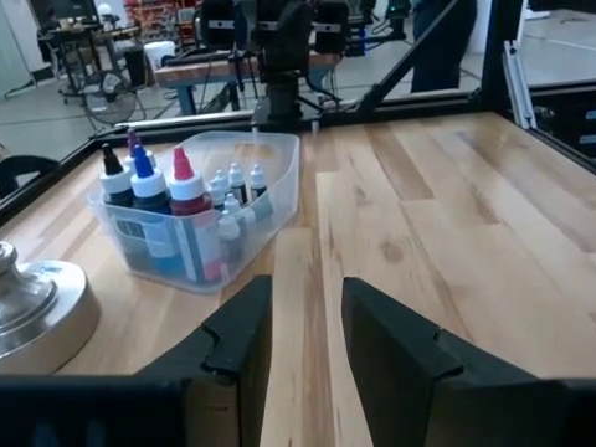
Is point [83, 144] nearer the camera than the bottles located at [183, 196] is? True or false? False
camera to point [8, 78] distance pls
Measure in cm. 413.4 cm
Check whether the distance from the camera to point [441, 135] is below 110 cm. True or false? True
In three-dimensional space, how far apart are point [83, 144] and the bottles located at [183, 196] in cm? 51.5 cm
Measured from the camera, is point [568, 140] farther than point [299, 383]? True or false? True
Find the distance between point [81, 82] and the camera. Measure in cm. 412.8 cm
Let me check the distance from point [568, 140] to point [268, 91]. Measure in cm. 55.6 cm
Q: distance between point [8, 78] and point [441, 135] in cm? 506.5 cm
